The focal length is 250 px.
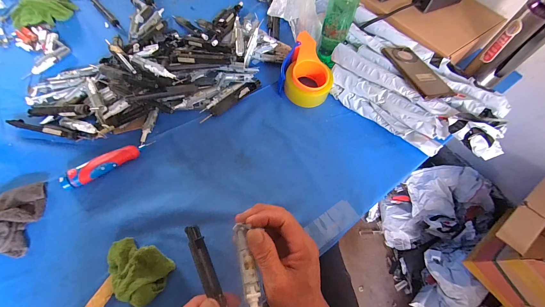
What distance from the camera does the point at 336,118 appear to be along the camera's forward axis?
1.803 ft

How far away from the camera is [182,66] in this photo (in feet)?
1.67

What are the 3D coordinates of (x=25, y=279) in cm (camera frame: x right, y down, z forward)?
(-37.3, 19.1, 37.4)

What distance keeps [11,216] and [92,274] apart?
16.1 cm

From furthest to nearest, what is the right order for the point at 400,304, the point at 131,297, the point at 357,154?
the point at 400,304
the point at 357,154
the point at 131,297

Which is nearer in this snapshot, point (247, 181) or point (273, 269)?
point (273, 269)

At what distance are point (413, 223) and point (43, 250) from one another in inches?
41.72

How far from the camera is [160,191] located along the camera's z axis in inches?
17.76

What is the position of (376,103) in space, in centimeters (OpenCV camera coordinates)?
(22.2, -10.7, 53.1)

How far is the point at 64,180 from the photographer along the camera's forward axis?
0.42m

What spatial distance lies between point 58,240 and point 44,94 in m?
0.32

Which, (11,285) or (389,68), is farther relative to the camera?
(389,68)

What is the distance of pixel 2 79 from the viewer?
1.783 ft

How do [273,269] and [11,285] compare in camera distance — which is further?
[11,285]

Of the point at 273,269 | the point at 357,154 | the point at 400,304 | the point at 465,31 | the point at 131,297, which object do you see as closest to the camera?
the point at 273,269

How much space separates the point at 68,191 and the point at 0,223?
0.09 metres

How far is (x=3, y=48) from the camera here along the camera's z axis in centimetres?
59.1

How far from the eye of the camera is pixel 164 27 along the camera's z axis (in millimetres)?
639

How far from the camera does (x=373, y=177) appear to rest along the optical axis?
483mm

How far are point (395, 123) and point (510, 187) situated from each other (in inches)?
24.47

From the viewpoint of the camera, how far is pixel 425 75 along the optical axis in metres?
0.50

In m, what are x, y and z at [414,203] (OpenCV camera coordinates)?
(0.527, 0.187, 0.920)

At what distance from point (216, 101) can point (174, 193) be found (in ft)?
0.69
